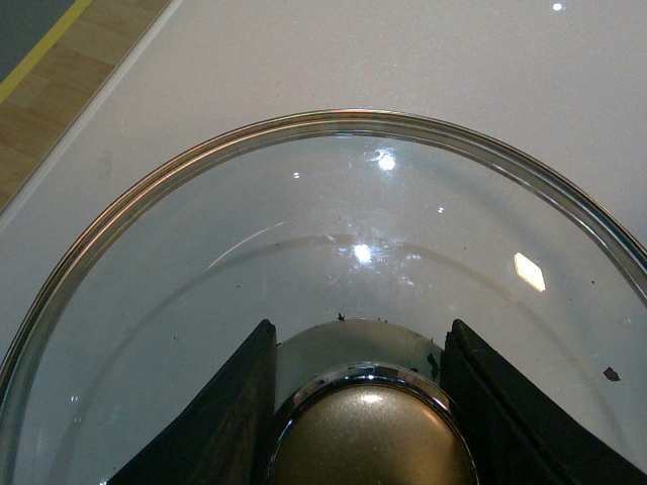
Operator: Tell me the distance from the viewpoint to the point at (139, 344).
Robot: 16.7 centimeters
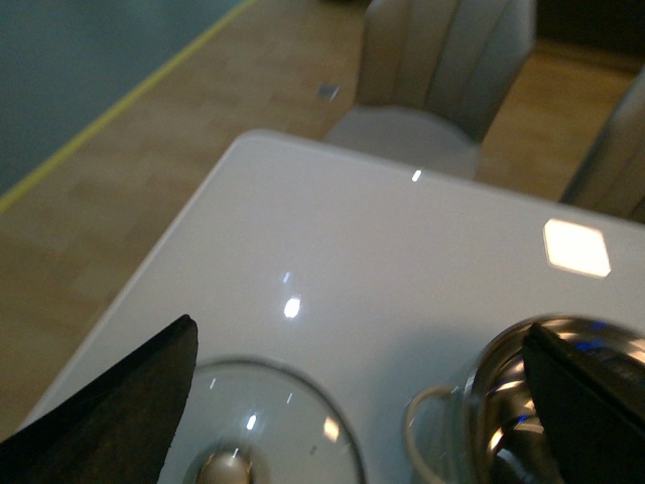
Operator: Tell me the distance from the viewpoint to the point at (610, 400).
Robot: 7.4 centimeters
